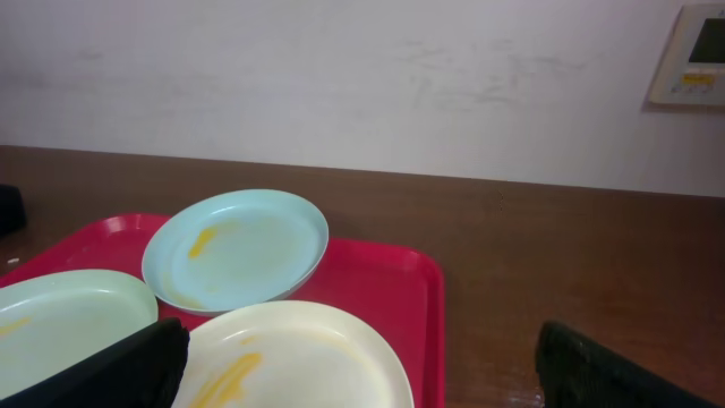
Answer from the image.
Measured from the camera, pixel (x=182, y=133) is 66 cm away.
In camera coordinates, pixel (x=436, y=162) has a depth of 62 cm.
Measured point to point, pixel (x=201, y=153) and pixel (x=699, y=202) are 83 cm apart.
